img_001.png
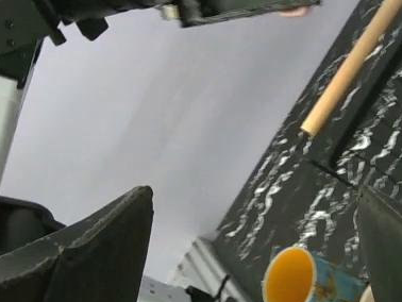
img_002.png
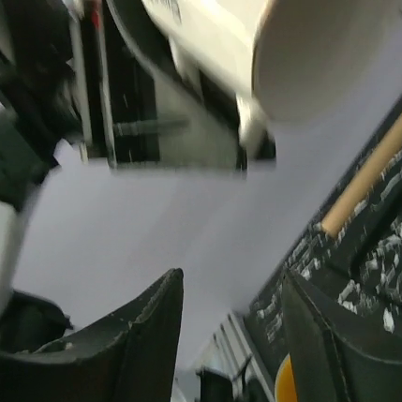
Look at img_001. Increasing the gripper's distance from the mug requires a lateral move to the left.
